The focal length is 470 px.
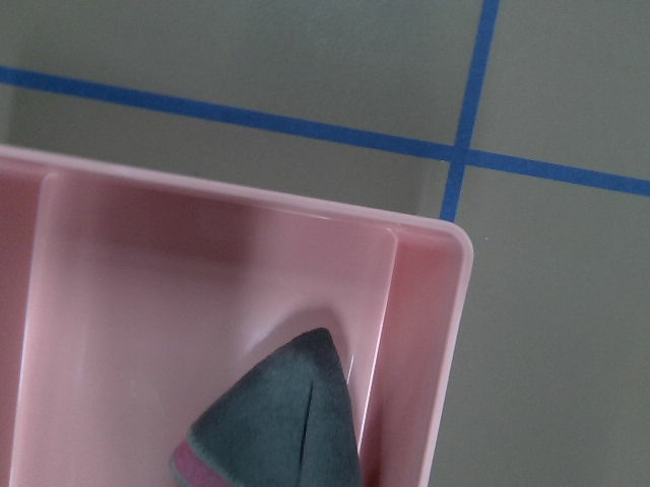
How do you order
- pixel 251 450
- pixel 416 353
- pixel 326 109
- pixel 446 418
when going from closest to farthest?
1. pixel 416 353
2. pixel 251 450
3. pixel 326 109
4. pixel 446 418

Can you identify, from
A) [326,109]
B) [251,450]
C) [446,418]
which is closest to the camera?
[251,450]

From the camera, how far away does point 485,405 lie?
1.055 ft

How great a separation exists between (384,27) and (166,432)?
29.5cm

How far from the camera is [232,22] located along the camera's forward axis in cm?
28.6

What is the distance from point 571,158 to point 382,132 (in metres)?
0.13

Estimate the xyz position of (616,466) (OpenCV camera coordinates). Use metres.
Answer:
(0.206, 0.159, 0.331)

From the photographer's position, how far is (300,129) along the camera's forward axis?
0.29 metres

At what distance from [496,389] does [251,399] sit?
16.6 cm

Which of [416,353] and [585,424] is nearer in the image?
[416,353]

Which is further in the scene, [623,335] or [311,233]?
[623,335]

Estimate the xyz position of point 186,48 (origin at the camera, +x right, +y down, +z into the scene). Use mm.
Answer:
(-85, -118, 286)

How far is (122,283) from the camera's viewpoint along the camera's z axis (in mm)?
297

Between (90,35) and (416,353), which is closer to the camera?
(416,353)

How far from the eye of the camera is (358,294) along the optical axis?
0.31m

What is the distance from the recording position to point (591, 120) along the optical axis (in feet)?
1.00

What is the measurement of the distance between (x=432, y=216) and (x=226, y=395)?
17.2 cm

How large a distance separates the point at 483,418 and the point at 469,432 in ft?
0.04

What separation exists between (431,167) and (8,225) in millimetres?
254

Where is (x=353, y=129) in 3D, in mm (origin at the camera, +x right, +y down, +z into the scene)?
(18, -71, 297)

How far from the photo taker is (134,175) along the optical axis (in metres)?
0.19

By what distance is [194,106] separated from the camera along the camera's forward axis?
290 millimetres

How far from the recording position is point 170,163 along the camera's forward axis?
0.29m
